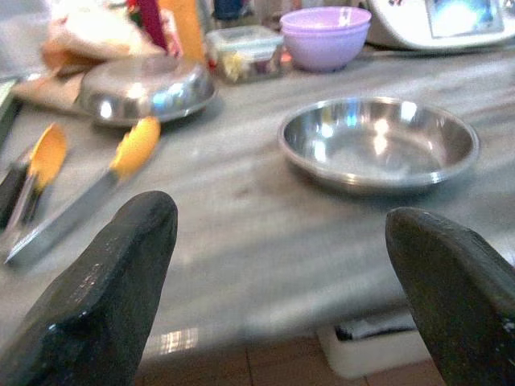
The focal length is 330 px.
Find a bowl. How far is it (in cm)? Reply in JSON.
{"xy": [360, 145], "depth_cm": 29.2}
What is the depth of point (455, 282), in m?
0.068
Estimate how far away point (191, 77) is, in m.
0.394
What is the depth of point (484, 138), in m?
0.298
